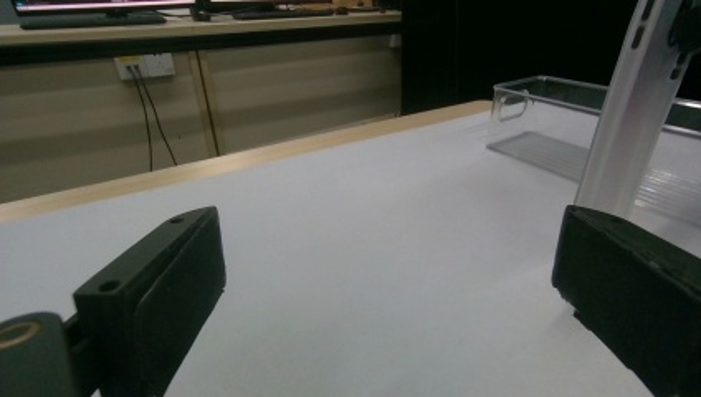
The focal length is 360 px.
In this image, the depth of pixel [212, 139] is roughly 1.46 m.
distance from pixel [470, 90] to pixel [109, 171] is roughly 1.33 m
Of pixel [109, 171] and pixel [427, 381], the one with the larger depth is pixel [109, 171].
